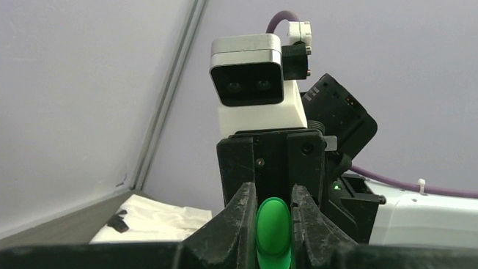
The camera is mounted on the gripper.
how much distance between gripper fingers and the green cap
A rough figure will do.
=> 0.03 m
